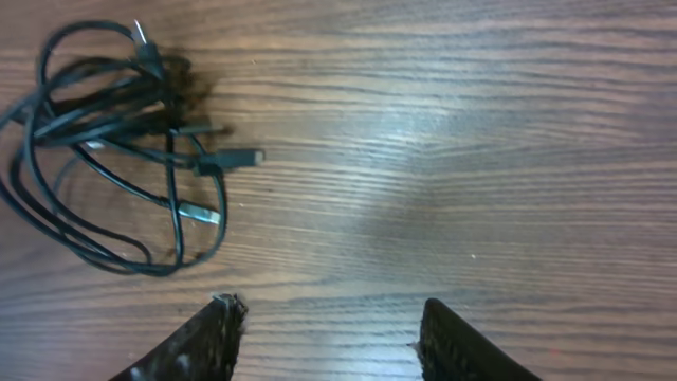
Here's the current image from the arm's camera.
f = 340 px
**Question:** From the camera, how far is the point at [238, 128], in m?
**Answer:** About 0.241 metres.

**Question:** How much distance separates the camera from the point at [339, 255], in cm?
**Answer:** About 23.2 centimetres.

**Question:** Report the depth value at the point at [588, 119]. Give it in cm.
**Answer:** About 19.3 centimetres.

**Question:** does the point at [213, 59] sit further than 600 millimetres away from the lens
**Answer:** No.

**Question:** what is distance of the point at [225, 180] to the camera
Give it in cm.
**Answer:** About 24.7 centimetres.

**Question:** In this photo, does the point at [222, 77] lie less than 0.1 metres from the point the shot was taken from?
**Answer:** No.

